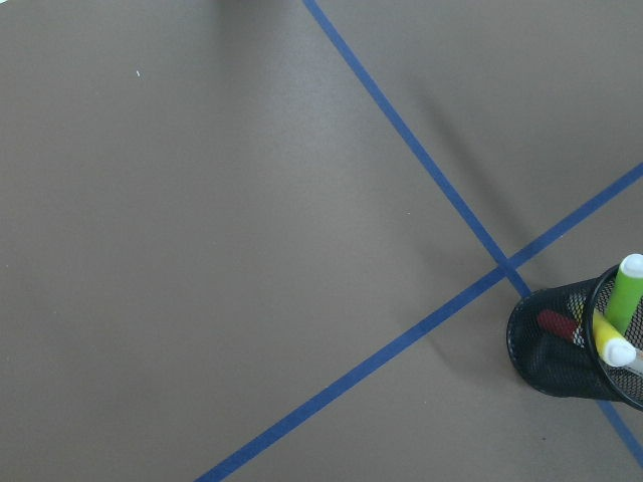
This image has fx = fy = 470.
The spot at (466, 66) and the spot at (161, 438): which one is nearer to the camera?
Answer: The spot at (161, 438).
The spot at (197, 307) is how far from the camera?
Answer: 338 mm.
If you stretched a string from the spot at (523, 344) straight to the spot at (47, 323), how long would it be?
Answer: 343 mm.
Depth estimate for the spot at (199, 237), please.
Answer: 351 mm.
i need the depth for the spot at (47, 323)
Answer: 324 mm.
Looking at this photo, what's the depth of the spot at (106, 135)?
Answer: 361 mm.
